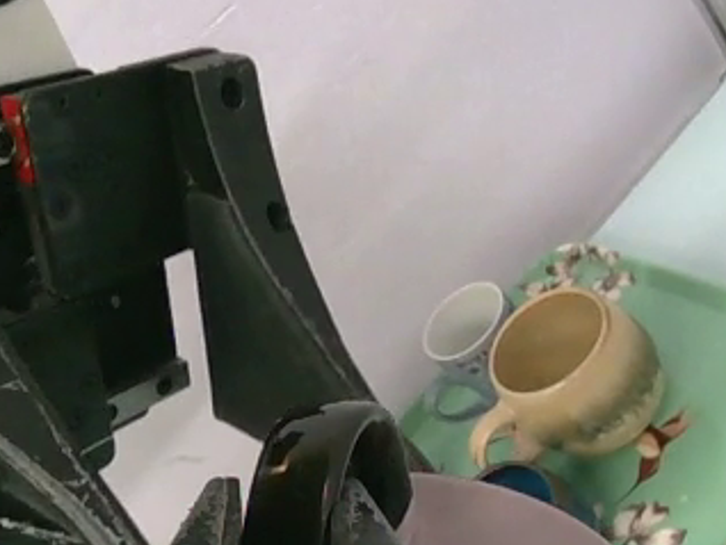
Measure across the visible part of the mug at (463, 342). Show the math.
Physical size ≈ 11.1 cm
Edge pixels: (447, 421), (475, 284)
Apparent size = √((475 - 447)² + (421 - 284)²) = 140 px
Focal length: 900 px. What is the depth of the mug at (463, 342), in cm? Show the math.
Distance = focal length × physical size / apparent size = 900 × 11.1 / 140 = 71.4 cm
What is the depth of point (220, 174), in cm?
21.2
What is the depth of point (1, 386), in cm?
17.1
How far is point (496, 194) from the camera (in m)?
0.767
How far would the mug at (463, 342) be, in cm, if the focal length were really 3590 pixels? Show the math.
Distance = focal length × physical size / apparent size = 3590 × 11.1 / 140 = 284.6 cm
